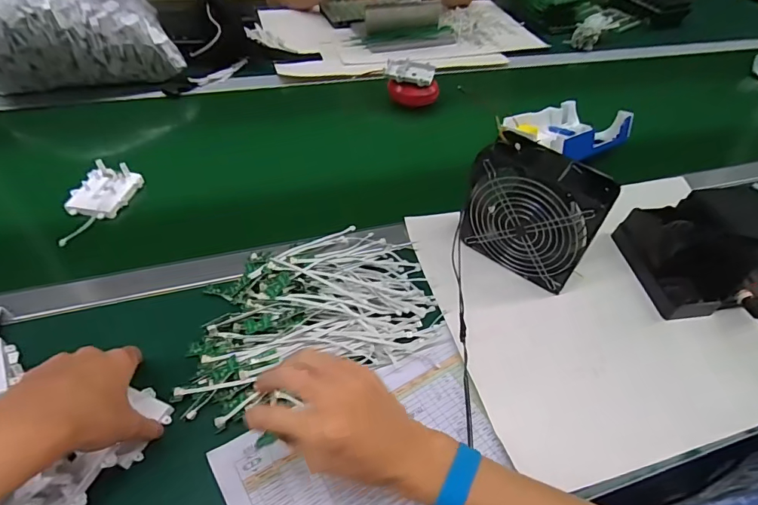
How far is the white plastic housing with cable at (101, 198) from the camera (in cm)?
57.1
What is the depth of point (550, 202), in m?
0.498
